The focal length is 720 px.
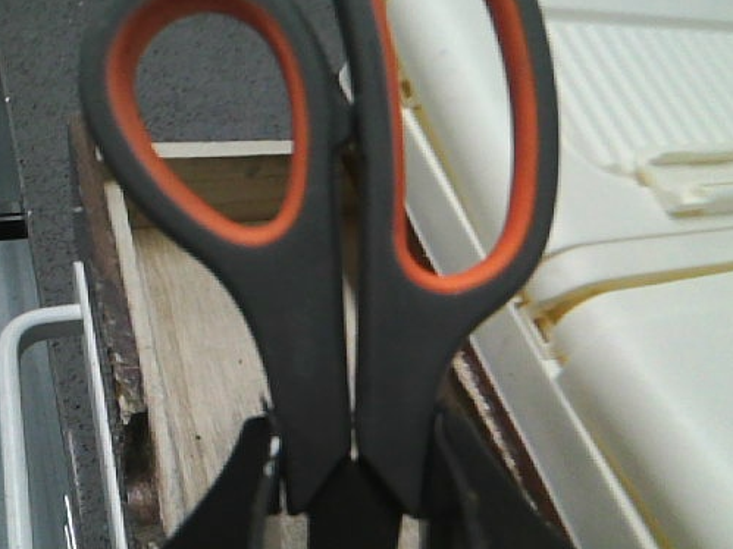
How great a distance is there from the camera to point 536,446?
21.6 cm

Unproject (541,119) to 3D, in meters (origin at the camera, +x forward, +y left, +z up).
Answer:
(0.109, -0.026, 0.023)

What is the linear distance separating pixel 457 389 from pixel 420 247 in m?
0.055

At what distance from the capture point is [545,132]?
109 millimetres

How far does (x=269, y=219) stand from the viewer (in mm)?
342

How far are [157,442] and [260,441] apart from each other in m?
0.137

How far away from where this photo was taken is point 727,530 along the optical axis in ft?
0.540

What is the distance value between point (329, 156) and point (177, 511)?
0.507ft

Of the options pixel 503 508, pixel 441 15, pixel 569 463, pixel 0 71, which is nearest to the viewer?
pixel 503 508

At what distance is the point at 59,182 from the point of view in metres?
0.484

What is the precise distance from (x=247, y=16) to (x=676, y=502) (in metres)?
0.147

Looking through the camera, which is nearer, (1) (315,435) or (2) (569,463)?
(1) (315,435)

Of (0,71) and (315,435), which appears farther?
(0,71)

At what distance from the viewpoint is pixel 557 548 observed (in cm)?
7.7

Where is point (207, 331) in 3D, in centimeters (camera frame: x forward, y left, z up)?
(31.6, 7.0, -2.5)

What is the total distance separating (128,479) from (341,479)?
0.430ft

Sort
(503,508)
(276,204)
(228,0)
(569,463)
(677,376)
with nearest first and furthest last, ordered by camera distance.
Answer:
(503,508), (228,0), (677,376), (569,463), (276,204)

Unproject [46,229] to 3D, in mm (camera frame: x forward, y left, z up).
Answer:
(459, 206, 29)

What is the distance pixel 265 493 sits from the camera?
9.4cm

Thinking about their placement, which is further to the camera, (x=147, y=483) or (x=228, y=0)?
(x=147, y=483)

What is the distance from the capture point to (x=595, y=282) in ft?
0.668

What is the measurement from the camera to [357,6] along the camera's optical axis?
0.359 ft
